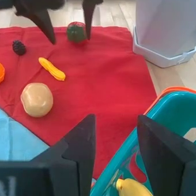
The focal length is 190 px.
Input: Report the distance the dark berry seen at (18, 47) lies ahead of the fingertips along the gripper's heading. (in cm) No need to be exact.
Output: The approach depth from the fingertips to the dark berry seen at (18, 47) is about 25 cm.
Input: Gripper needs to face the yellow banana seen at (134, 191). What's the shift across and up/down? (in cm) No need to be exact.
Output: The sideways and vertical offset from the gripper's axis to the yellow banana seen at (134, 191) is 3 cm to the right and 11 cm down.
Input: How far is the yellow banana seen at (134, 191) in front of your fingers, counting only the gripper's forward direction? (in cm) No need to be exact.
Output: To be level with the yellow banana seen at (134, 191), the gripper must still advance 5 cm.
Input: If I wanted my jaws lined up with the dark berry seen at (18, 47), how far would I slide sideways? (in cm) No need to be exact.
Output: The lateral shift required before the jaws line up with the dark berry seen at (18, 47) is 15 cm to the left.
